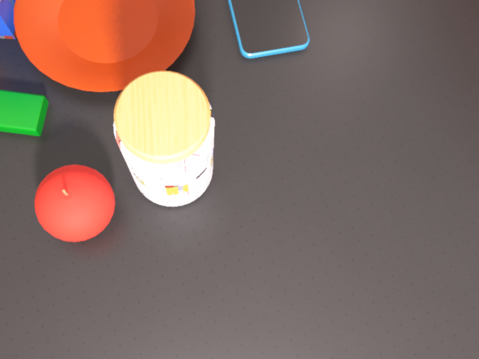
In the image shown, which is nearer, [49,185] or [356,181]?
[49,185]

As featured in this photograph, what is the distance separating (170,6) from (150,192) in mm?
214

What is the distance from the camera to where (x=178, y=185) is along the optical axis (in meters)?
0.453

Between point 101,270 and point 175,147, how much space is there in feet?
0.568

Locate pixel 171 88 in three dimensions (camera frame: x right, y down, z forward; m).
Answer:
(-0.051, -0.068, 0.406)

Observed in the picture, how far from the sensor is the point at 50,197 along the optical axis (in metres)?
0.457

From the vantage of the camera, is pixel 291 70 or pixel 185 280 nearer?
pixel 185 280

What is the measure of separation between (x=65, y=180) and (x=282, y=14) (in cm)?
28.9

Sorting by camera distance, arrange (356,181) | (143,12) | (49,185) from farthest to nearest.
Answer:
1. (143,12)
2. (356,181)
3. (49,185)

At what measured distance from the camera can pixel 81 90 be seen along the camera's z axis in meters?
0.552

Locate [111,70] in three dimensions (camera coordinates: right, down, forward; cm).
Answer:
(-12.9, -11.0, 55.0)

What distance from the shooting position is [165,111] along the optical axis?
15.78 inches

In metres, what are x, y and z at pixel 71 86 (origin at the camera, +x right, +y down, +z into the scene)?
(-0.164, -0.091, 0.531)

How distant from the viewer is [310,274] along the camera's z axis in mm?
513

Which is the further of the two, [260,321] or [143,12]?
[143,12]

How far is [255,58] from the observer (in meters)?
0.573

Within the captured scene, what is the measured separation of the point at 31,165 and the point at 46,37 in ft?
0.442

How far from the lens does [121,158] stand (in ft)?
1.752

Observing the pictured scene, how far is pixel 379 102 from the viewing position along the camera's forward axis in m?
0.567

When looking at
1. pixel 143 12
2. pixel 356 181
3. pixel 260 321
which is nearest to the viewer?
pixel 260 321

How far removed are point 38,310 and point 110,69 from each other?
243 millimetres

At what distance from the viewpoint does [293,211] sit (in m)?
0.529

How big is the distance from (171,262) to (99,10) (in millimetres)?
279
